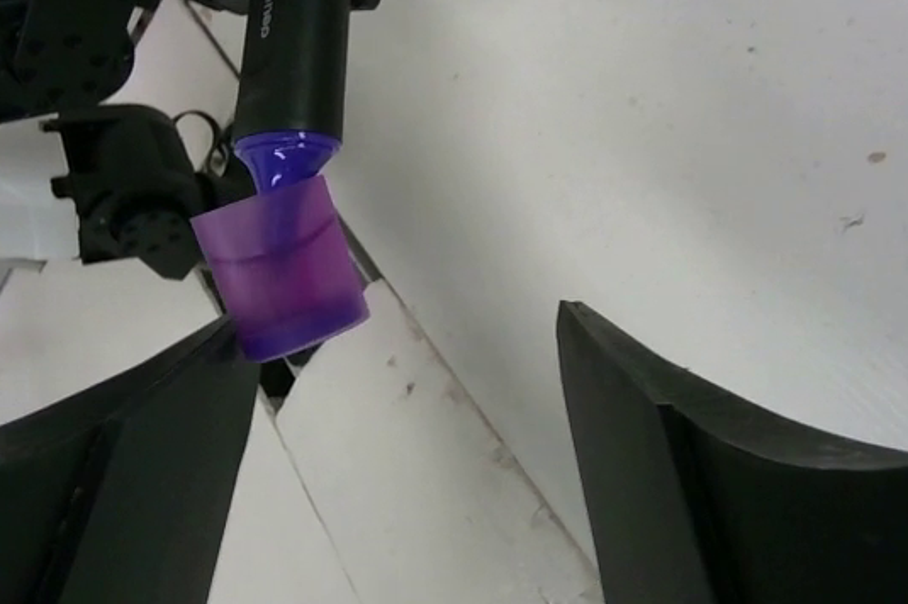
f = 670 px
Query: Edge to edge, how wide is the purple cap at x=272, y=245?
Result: around 26 millimetres
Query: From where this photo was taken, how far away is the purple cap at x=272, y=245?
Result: around 127 millimetres
